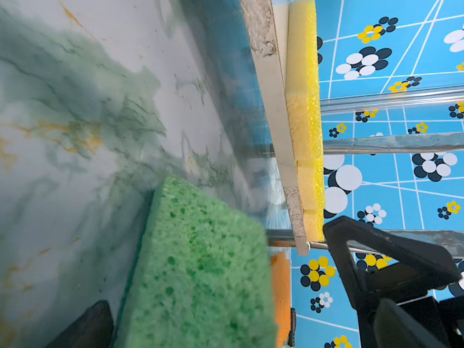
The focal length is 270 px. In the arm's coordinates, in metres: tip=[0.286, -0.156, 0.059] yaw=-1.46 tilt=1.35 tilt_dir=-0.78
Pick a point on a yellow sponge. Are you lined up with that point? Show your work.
Yellow sponge: at (304, 111)
Where the gripper would land if lowered straight down: (174, 309)
Offset right in the picture: about 0.081 m
Offset up in the picture: about 0.097 m
Picture right, in the arm's axes = (cos(yaw), sin(yaw)) = (cos(-1.46), sin(-1.46)) = (0.111, -0.994)
Picture up, in the arm's axes = (-sin(yaw), cos(yaw)) = (0.994, 0.111)
Move = offset right * picture right + offset up * picture up = 0.081 * (0.111, -0.994) + 0.097 * (0.994, 0.111) = (0.105, -0.070) m
New position = tip + move = (0.286, -0.156) + (0.105, -0.070) = (0.391, -0.226) m
Length of the move = sqrt(0.105^2 + (-0.070)^2) = 0.126 m
Lined up (within 0.02 m)? 0.126 >= 0.02, so no
